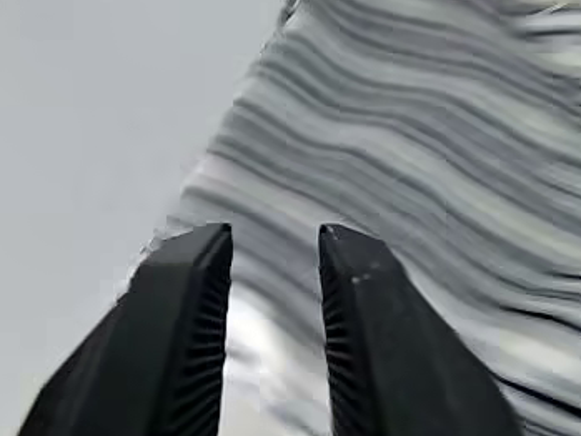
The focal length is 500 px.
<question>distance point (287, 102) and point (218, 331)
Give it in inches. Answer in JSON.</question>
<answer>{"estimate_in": 4.9}</answer>
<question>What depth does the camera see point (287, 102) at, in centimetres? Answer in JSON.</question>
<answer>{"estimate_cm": 18.6}</answer>
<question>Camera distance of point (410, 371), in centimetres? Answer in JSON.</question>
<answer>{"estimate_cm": 5.9}</answer>
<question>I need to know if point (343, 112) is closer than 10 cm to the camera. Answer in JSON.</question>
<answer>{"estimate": false}</answer>
